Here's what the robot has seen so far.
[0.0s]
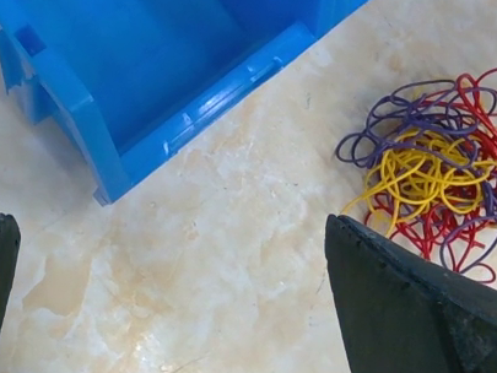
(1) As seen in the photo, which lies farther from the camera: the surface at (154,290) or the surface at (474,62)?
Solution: the surface at (474,62)
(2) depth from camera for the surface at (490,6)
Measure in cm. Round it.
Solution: around 41 cm
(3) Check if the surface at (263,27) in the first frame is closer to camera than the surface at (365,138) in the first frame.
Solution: yes
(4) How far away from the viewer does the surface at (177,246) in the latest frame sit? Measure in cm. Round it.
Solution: around 30 cm
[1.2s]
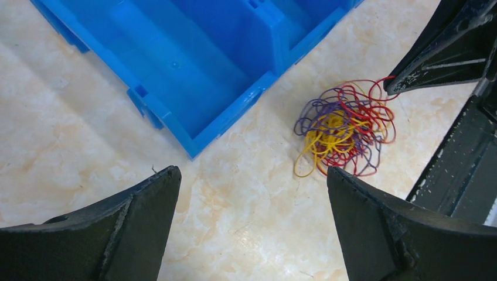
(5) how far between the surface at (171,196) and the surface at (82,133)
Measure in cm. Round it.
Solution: around 23 cm
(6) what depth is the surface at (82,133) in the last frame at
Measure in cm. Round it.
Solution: around 30 cm
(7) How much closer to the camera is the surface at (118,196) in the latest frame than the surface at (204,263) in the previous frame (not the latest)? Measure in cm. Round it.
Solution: 21 cm
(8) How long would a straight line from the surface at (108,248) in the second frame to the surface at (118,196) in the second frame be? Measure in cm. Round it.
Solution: around 3 cm
